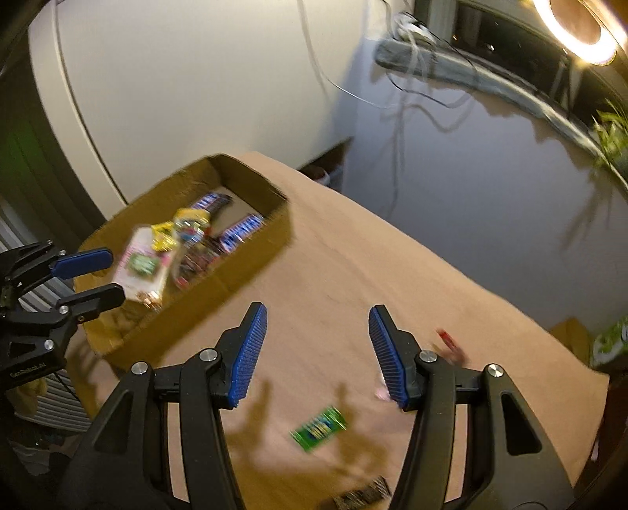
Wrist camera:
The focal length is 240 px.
Relative to the camera, is the brown table seen at 353,267 farther off than the green snack packet seen at 318,428? Answer: yes
How far back from the lens is point 300,195 in millimeters? Roughly is fine. Number only. Answer: 323
Does the gap between the lens and point 380,271 exceed 150 mm? Answer: yes
